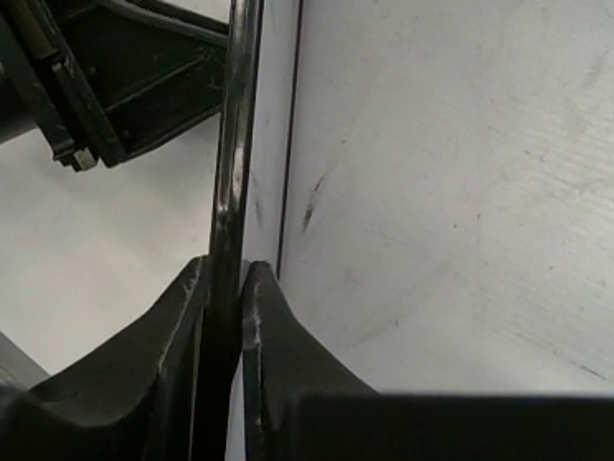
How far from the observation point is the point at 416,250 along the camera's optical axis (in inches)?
11.37

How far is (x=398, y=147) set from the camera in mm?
294

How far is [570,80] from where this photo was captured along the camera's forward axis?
0.265 metres

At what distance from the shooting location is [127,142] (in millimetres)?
270

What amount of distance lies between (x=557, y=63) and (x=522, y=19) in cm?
2.4

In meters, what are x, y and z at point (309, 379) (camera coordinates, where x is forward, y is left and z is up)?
(0.084, 0.000, -0.019)

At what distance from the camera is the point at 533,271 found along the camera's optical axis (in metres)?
0.268

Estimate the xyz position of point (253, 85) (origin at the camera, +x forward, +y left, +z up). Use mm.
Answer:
(110, 9, 25)

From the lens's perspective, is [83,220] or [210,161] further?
[83,220]

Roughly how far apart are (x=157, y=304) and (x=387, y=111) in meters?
0.205

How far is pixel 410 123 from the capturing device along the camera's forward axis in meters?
0.292

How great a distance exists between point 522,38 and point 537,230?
0.080 m

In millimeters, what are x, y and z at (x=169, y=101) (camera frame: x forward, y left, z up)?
(275, 60, 56)

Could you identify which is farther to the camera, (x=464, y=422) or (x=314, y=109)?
(x=314, y=109)

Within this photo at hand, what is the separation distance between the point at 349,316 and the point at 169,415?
0.218 metres

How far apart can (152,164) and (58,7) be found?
0.400 ft

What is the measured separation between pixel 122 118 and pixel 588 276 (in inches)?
7.80

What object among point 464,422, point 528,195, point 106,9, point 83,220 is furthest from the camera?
point 83,220

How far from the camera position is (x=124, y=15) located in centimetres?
25.0

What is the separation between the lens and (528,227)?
27.0cm

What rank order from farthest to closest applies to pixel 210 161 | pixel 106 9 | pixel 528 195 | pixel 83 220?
pixel 83 220 > pixel 210 161 > pixel 528 195 > pixel 106 9

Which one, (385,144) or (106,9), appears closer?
(106,9)

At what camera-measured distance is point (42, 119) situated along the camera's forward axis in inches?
9.94
